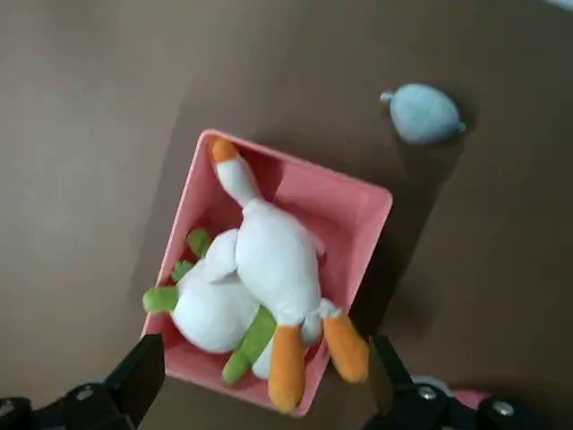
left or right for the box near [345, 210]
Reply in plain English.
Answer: Right.
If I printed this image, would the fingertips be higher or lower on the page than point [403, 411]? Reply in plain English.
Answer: In the image, the fingertips appear higher than point [403, 411].
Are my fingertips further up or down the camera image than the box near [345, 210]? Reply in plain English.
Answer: The fingertips are further down in the camera image.
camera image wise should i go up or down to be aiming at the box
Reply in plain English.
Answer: Go up to aim at the box.
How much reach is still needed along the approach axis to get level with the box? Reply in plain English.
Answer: Around 0.363 m forward.
